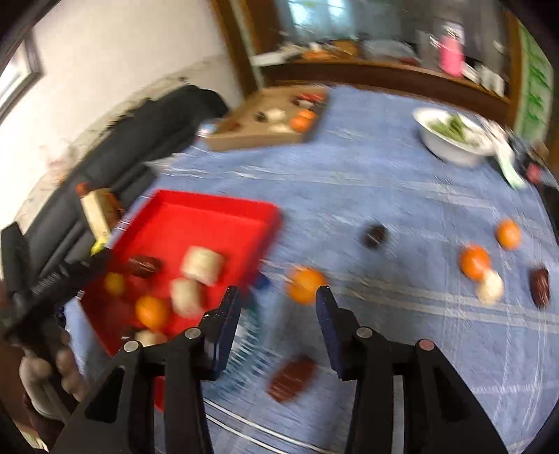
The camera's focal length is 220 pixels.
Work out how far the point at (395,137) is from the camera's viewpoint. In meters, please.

~0.316 meters.

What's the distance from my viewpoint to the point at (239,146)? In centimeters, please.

~36.5 centimeters.

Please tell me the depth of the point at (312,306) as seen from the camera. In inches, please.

~7.1 inches.

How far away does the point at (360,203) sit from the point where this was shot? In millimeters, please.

~237 millimeters.

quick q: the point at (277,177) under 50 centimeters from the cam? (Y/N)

Y.

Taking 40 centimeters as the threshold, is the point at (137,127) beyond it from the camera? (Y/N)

Y.

